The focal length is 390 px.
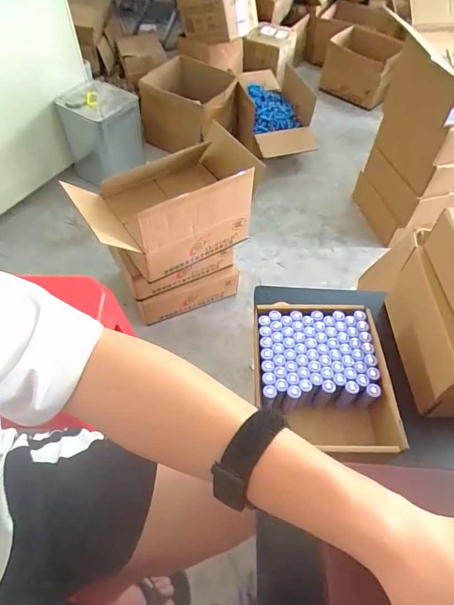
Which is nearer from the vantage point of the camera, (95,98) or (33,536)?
(33,536)

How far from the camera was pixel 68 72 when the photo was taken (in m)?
1.333

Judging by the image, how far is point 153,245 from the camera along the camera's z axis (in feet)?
3.168

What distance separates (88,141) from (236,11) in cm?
79.1

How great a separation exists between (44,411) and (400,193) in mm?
1440

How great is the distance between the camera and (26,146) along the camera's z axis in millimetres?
1419

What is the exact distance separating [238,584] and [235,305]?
2.494 ft

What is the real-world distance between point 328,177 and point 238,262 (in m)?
0.577

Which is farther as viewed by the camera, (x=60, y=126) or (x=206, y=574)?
(x=60, y=126)

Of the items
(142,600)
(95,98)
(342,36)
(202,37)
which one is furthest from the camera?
(342,36)

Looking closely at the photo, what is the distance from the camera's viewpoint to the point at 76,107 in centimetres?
136.5

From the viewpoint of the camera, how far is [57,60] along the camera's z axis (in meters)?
1.236

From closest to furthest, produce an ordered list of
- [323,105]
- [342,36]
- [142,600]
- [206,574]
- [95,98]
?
1. [142,600]
2. [206,574]
3. [95,98]
4. [323,105]
5. [342,36]

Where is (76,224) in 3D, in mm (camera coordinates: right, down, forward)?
(-587, -305, 1526)

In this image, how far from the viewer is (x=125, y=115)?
1.453 m

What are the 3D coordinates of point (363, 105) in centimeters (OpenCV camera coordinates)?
(72.4, -104.9, 208.3)

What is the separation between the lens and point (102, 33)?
167.5 cm

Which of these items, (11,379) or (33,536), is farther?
(33,536)

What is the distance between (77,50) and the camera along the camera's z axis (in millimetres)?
1396

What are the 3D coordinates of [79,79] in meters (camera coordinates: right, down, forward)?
(-0.533, -0.808, 1.419)

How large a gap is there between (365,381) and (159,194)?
90.2cm

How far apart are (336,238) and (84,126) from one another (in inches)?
40.05

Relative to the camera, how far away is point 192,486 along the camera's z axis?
48.8 cm
